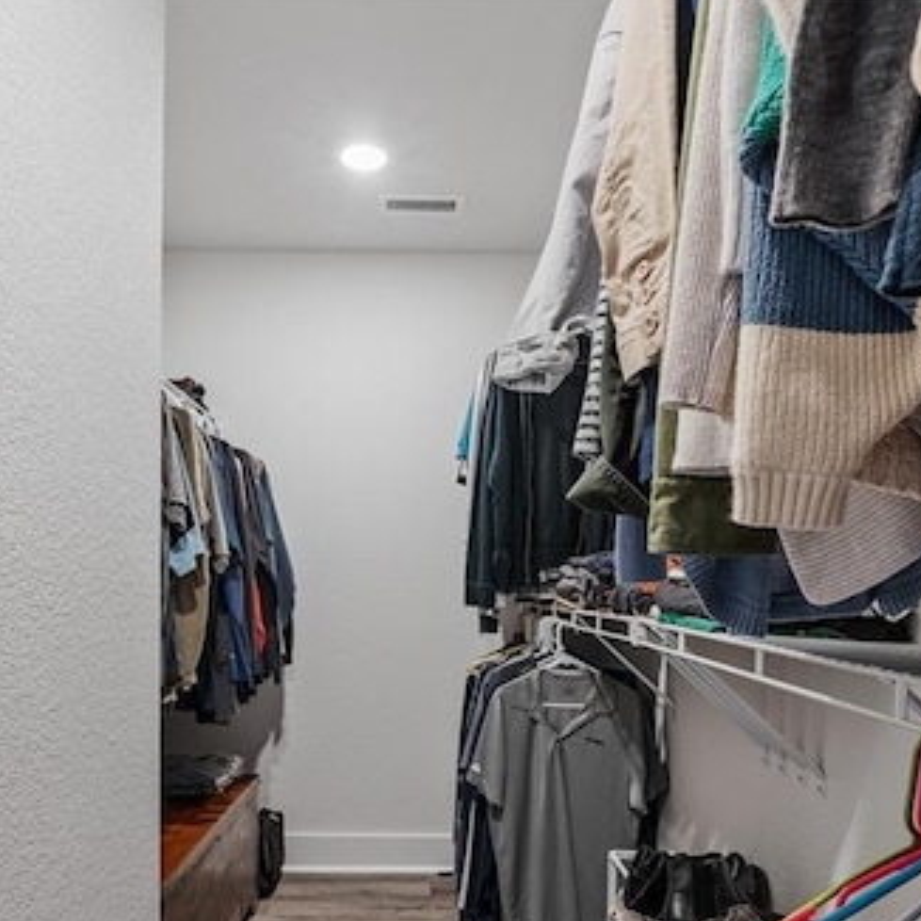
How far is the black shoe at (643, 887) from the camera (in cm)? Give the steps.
Edge pixels: (646, 849), (646, 917)
Actual span across the view ≈ 14.7 cm
Apparent span = 917 - 849 = 68 px
Focal length ≈ 850 px
Distance from the camera = focal length · actual span / apparent span = 850 · 14.7 / 68 = 183.8 cm
